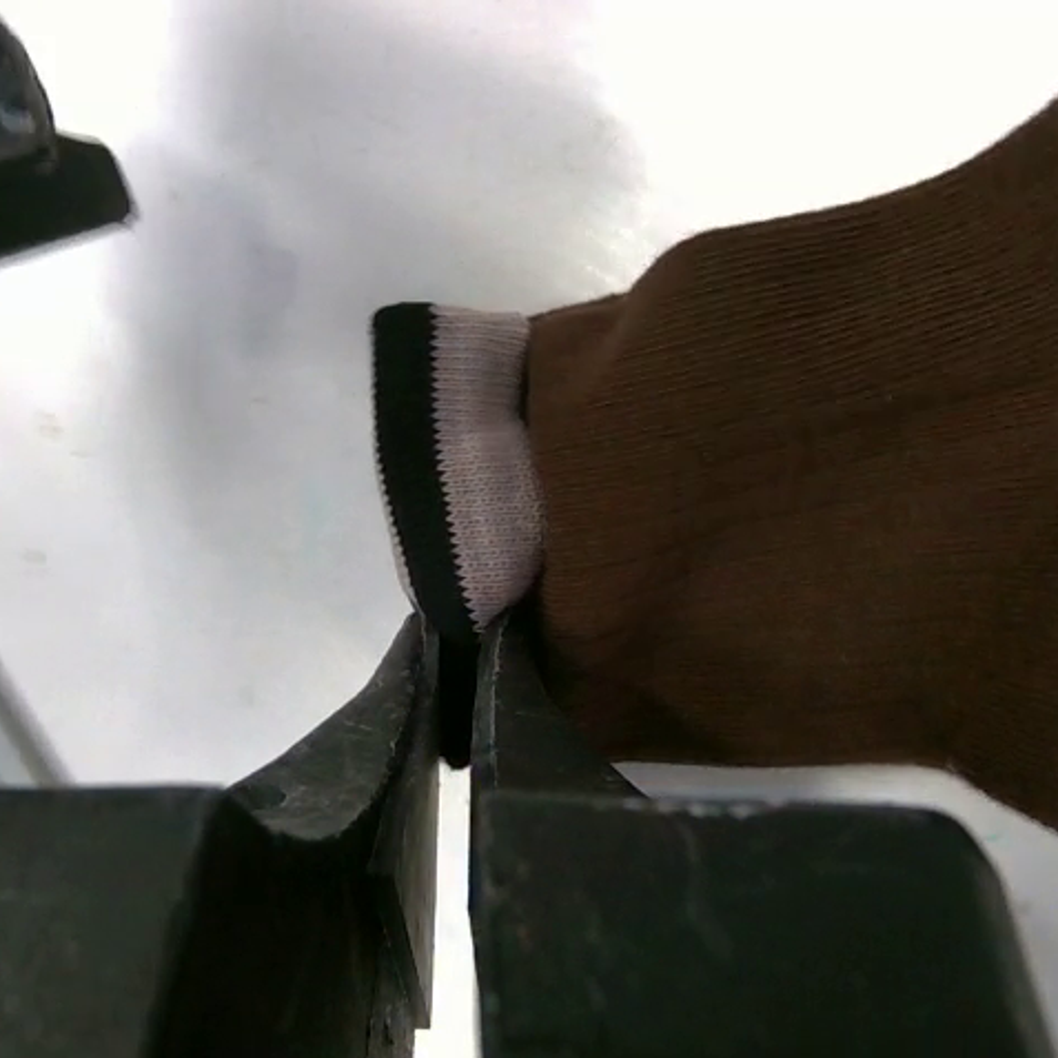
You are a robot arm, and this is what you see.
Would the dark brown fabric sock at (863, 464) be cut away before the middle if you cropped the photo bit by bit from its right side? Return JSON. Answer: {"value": "yes"}
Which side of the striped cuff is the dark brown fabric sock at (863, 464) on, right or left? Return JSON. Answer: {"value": "right"}
